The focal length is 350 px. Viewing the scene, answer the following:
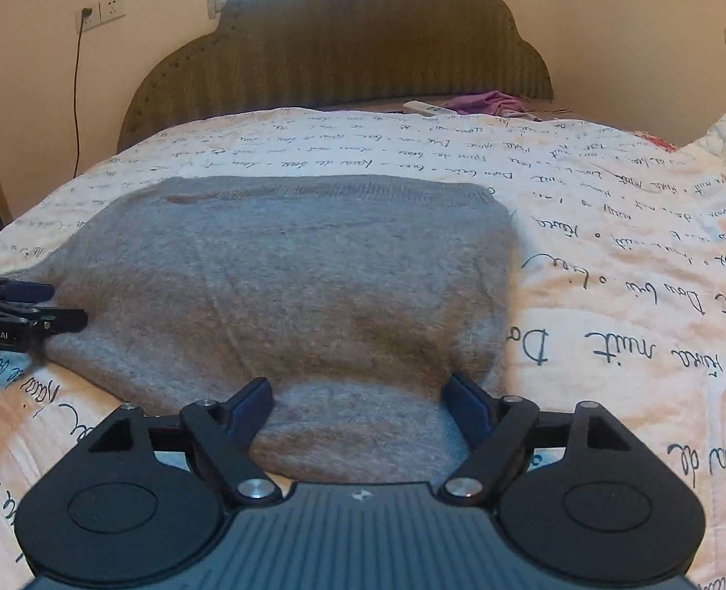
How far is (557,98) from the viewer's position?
1.571 metres

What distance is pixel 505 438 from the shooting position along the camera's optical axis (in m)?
0.071

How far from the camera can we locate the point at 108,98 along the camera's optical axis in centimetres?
71.8

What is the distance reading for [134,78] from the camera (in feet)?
2.409

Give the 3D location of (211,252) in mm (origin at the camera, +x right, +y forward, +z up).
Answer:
(-101, 217, 29)

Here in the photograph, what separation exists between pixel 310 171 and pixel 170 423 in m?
0.350

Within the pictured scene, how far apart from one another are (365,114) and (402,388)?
0.640 m

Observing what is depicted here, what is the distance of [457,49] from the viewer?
1.186 m

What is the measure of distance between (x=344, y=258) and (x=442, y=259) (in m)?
0.056

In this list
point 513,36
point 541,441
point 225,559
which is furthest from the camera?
point 513,36

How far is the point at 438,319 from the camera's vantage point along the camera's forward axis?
6.07 inches

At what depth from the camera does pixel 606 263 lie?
20.6cm

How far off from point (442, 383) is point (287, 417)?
59mm

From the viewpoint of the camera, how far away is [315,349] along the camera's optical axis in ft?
0.503

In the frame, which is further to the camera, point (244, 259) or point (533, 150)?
point (533, 150)

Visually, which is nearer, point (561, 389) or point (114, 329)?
point (561, 389)

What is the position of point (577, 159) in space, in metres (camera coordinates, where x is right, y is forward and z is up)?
(0.291, 0.384, 0.185)

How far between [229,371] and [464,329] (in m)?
0.106

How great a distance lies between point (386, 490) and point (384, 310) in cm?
10.6

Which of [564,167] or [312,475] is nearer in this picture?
[312,475]

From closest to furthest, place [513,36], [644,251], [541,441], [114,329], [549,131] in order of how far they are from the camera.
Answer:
[541,441] → [114,329] → [644,251] → [549,131] → [513,36]

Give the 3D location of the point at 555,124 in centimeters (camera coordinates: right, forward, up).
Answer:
(39.4, 57.6, 35.1)

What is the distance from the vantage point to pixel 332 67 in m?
1.015
